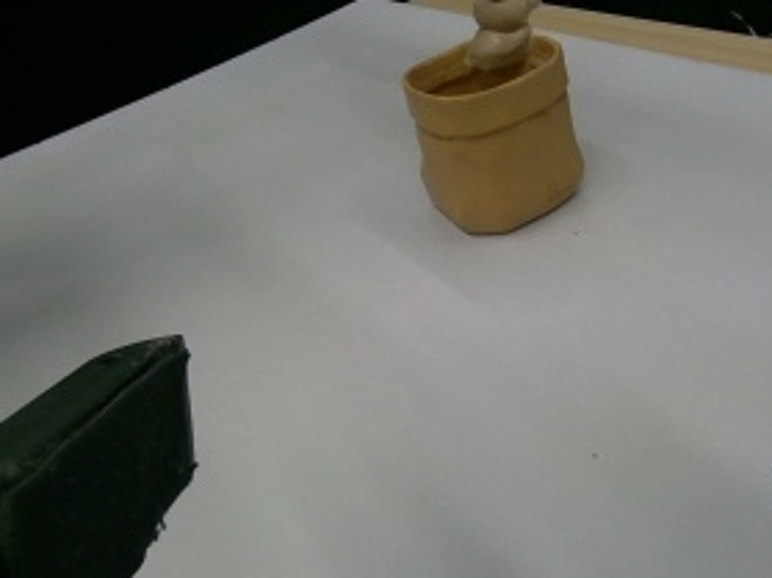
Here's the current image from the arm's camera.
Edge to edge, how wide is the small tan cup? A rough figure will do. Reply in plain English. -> About 74 mm.
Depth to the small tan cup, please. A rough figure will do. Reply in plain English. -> Roughly 271 mm from the viewpoint.
